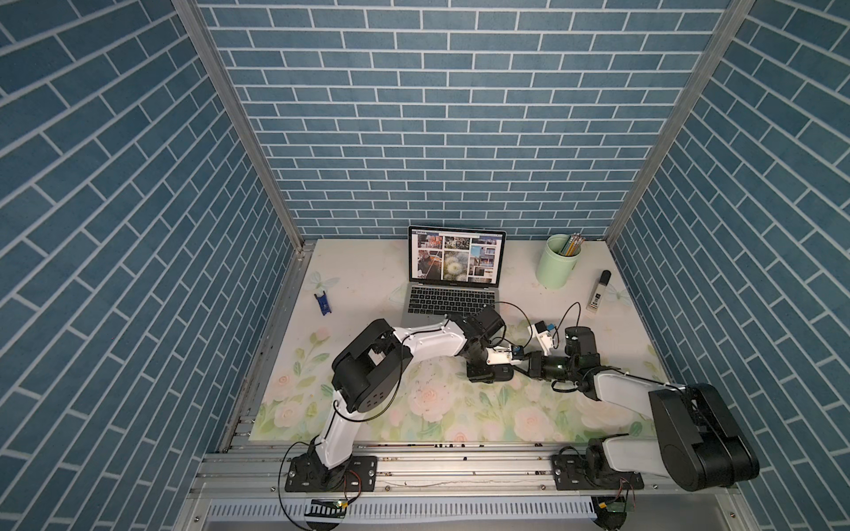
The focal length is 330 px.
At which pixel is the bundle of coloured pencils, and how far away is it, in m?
(572, 246), 1.006 m
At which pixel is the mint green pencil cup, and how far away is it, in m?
(554, 273), 1.072 m
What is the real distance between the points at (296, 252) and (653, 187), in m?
1.263
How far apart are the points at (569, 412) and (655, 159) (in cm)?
78.1
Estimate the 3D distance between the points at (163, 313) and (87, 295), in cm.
14.1
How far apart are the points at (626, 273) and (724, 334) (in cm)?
43.7
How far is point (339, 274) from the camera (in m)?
1.132
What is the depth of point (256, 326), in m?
0.998
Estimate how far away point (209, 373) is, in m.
0.785
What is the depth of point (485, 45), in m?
0.772
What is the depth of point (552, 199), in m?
1.118
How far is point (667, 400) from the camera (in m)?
0.466
